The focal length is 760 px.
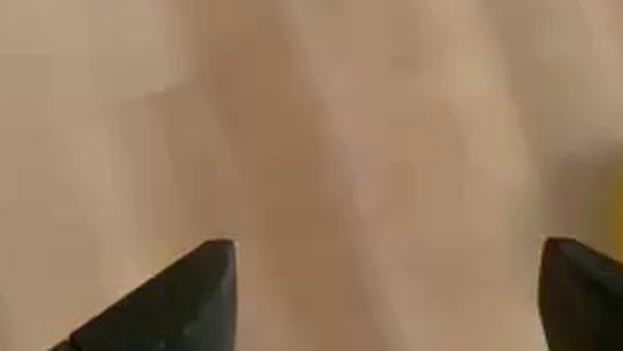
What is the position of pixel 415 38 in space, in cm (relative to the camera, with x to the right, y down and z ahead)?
(3.4, -4.4, 24.1)

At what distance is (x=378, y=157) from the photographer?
0.243 m

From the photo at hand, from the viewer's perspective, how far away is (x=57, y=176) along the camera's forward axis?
236 mm

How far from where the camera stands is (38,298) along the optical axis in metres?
0.238

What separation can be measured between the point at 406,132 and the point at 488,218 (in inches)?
1.53

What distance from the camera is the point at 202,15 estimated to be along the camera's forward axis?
0.777ft

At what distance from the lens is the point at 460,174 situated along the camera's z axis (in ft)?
0.802

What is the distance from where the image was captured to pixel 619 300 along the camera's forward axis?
0.084 m

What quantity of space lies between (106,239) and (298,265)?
0.198ft

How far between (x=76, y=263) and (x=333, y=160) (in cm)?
8.6

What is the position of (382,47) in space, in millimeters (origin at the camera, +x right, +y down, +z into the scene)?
(23, -41, 241)

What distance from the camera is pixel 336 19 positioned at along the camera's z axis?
23.9 cm

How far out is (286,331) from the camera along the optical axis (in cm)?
24.3

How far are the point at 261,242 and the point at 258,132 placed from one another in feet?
0.114

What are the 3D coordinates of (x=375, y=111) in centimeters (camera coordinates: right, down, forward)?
(2.1, -2.1, 24.2)

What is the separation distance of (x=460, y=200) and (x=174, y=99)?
0.317ft

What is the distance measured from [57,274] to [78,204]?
0.023 meters

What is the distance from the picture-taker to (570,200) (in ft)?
0.812
